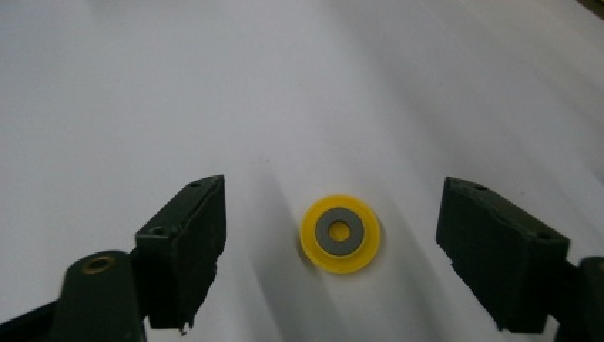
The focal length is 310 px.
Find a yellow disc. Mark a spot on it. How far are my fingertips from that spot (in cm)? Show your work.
Where the fingertips would meet: pixel (325, 194), depth ≈ 11.2 cm
Yellow disc: pixel (338, 264), depth ≈ 11.3 cm
Ahead = object depth - fingertip depth = 11.3 - 11.2 = 0.1 cm
Right of the fingertips ≈ 0.5 cm
Down from the fingertips ≈ 2.6 cm
Total distance = sqrt(ahead^2 + right^2 + down^2) = sqrt(0.1^2 + 0.5^2 + 2.6^2) = 2.6 cm
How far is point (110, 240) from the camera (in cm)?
12.7
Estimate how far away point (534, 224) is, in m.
0.07
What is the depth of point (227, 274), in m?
0.12
